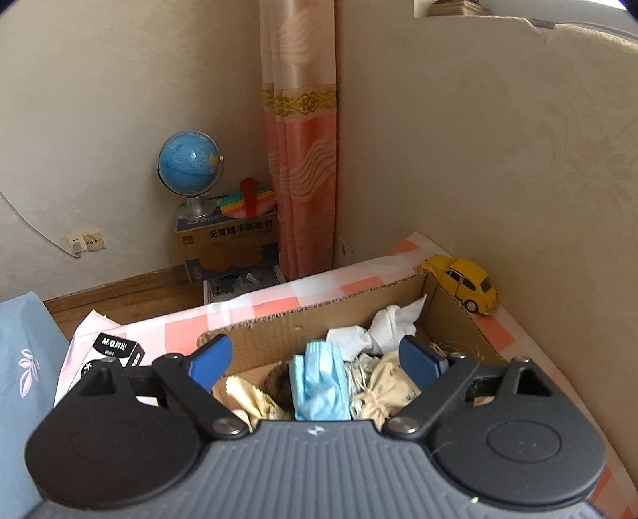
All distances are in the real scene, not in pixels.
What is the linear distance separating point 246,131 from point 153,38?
1.656 feet

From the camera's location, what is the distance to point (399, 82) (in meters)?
0.42

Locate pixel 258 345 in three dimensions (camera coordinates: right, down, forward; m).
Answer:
(-0.050, 0.068, 0.253)

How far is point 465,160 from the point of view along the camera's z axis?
13.88 inches

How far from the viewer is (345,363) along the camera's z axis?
10.15 inches

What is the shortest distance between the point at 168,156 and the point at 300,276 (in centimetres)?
54.4

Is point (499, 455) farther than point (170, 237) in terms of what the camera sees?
No

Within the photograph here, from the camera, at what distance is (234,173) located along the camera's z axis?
1041 mm

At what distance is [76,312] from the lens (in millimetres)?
1023

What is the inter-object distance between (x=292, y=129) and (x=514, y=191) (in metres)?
0.50

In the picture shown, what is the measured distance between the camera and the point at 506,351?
11.11 inches

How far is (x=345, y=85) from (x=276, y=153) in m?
0.25

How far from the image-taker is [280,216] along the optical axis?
2.806 ft

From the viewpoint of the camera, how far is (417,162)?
453 mm

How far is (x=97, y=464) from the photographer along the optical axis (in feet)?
0.12

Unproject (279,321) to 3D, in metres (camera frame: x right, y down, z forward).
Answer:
(-0.030, 0.045, 0.248)

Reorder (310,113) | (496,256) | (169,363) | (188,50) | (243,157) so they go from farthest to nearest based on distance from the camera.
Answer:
(243,157)
(188,50)
(310,113)
(496,256)
(169,363)

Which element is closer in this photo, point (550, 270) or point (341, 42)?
point (550, 270)

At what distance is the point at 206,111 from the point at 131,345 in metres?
0.88

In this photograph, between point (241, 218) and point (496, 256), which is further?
point (241, 218)

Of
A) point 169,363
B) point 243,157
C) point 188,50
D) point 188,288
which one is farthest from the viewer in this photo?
point 188,288

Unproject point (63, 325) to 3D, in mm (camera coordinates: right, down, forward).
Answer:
(-1139, 258, 970)

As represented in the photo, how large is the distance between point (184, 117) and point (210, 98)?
11.2cm
